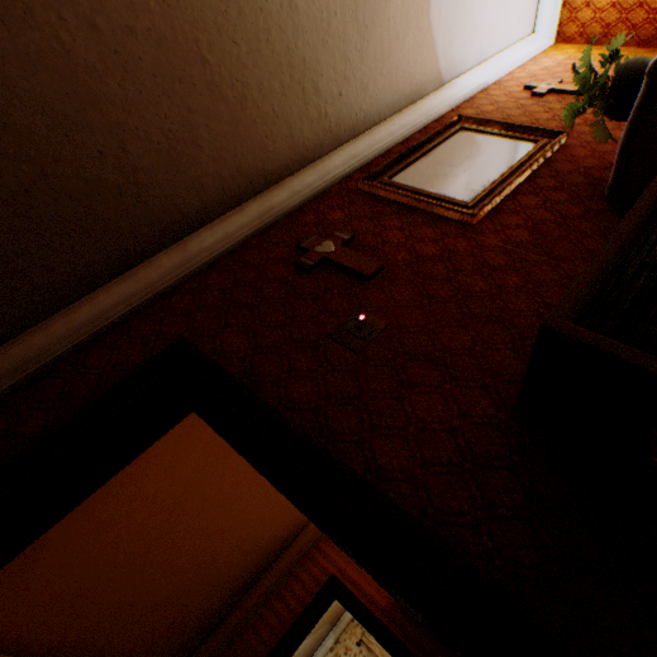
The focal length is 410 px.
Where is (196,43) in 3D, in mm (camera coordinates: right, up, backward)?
(-724, 1588, -2418)

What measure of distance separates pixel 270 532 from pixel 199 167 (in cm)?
463

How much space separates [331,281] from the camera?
7.99 ft

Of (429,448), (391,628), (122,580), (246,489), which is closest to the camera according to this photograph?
(429,448)

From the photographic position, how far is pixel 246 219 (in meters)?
2.98

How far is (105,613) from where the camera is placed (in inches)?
148

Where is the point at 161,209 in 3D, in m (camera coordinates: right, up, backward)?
(-1.03, 0.73, -2.65)

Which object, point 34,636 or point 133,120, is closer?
point 133,120

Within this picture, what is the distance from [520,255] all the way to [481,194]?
0.67 m

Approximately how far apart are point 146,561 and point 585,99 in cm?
516

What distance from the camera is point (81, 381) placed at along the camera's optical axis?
220 cm

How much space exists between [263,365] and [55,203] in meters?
1.39

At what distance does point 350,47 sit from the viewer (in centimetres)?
316

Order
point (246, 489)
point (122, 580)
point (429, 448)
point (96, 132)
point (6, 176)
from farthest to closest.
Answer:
point (246, 489) → point (122, 580) → point (96, 132) → point (6, 176) → point (429, 448)

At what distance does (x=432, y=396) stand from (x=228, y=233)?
1883 millimetres

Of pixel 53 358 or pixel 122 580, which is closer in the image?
pixel 53 358

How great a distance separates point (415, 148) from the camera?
11.2 feet

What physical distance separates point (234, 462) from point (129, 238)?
2.55m

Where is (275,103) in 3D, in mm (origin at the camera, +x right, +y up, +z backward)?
(-351, 1541, -2906)

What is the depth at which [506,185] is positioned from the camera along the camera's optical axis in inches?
108

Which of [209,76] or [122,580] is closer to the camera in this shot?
[209,76]

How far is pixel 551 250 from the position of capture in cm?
230

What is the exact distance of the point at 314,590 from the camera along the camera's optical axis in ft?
18.2
